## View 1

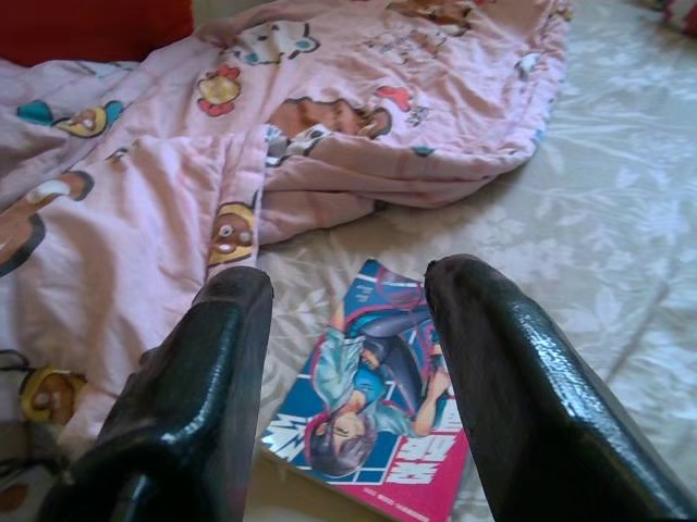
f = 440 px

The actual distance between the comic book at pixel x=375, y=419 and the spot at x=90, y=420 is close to two hundred twenty-five millimetres.
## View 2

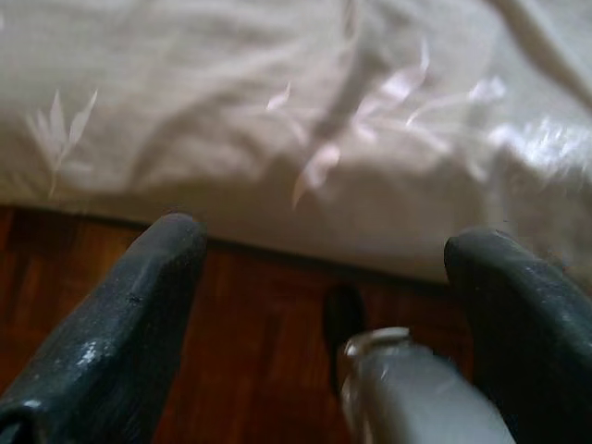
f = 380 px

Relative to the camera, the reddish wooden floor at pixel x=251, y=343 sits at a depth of six hundred ninety-seven millimetres.
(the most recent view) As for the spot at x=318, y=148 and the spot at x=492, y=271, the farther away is the spot at x=318, y=148.
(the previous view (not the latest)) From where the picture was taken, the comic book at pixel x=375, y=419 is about three hundred forty-six millimetres away.
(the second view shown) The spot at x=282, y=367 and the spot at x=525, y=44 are six hundred twenty millimetres apart.
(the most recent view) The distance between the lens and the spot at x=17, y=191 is three hundred millimetres.
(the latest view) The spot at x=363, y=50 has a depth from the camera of two hundred fifty millimetres.
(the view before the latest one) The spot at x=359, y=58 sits seven hundred sixty millimetres from the camera.
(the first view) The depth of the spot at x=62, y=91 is five hundred eighty-five millimetres.
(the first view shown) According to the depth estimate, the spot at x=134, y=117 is six hundred nine millimetres from the camera.
